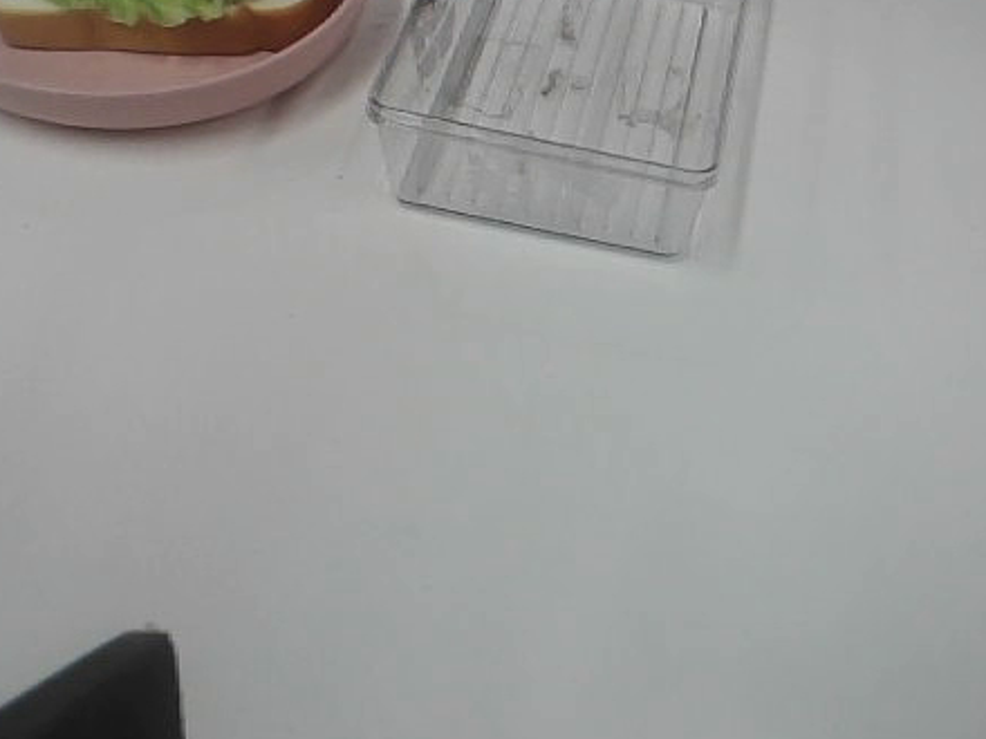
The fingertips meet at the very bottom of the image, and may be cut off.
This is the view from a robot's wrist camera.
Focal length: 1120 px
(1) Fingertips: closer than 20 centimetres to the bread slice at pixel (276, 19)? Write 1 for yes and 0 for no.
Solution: 0
